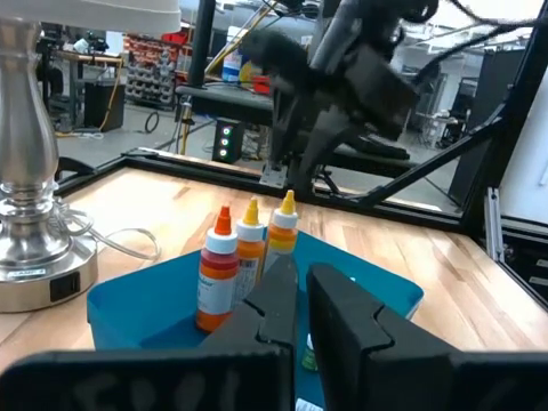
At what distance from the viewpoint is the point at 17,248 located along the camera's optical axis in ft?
1.236

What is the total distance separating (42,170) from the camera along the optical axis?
359 mm

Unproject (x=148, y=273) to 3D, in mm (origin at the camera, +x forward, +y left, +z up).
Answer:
(321, 109, -59)

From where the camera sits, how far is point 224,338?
0.061 m

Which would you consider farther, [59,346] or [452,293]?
[452,293]

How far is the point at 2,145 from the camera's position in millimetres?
335

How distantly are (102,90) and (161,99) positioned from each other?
3.083ft

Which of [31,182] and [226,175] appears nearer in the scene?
[31,182]

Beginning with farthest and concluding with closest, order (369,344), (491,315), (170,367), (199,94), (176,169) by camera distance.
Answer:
1. (199,94)
2. (176,169)
3. (491,315)
4. (369,344)
5. (170,367)

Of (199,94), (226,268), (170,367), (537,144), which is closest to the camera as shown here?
(170,367)

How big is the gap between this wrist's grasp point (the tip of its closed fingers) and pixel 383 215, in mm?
844

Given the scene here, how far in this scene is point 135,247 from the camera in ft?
1.815

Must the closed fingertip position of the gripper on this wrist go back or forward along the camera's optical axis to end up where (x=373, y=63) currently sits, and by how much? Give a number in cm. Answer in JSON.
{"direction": "forward", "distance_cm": 23.0}

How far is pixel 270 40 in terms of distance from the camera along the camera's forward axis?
0.332 meters

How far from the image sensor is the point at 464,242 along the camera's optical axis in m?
0.827

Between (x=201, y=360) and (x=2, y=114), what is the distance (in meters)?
0.387

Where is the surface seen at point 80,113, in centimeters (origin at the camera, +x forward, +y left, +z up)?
(390.4, 205.6, 97.6)

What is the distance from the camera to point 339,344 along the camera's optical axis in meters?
0.073

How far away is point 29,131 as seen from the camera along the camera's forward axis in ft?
1.116

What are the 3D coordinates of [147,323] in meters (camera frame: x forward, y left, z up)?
(0.335, 0.115, -0.108)

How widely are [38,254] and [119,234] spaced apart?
0.193 m

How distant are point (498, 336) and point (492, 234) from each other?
0.415 meters

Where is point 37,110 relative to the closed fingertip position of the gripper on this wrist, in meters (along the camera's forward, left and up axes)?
(0.233, 0.231, 0.109)

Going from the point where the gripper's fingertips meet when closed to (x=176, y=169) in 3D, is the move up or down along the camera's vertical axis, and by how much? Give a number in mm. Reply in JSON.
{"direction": "up", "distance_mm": 107}

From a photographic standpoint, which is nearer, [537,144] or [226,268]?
[226,268]

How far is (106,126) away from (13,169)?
4.065m

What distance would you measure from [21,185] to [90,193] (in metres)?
0.361
